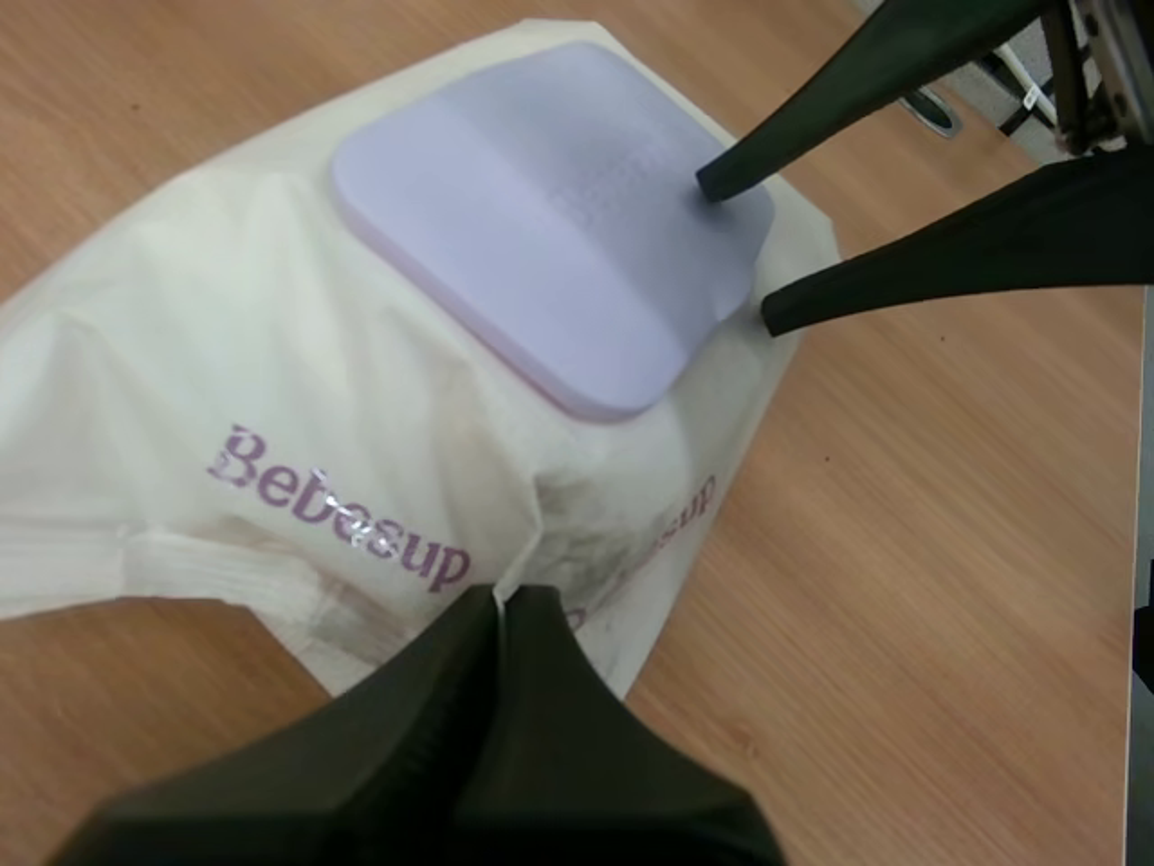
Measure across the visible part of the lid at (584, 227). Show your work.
Real size ≈ 7.7 cm
Opposite edges: (429, 93), (709, 334)
Size in pixels = sqrt((709 - 429)^2 + (334 - 93)^2) = 369 px
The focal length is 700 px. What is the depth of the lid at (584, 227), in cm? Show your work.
Distance from the camera = focal length * real size / size in pixels = 700 * 7.7 / 369 = 14.6 cm
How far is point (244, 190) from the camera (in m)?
0.12
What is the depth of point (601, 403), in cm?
12.5
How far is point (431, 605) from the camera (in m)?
0.12
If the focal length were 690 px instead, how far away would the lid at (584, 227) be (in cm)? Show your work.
Distance from the camera = focal length * real size / size in pixels = 690 * 7.7 / 369 = 14.4 cm
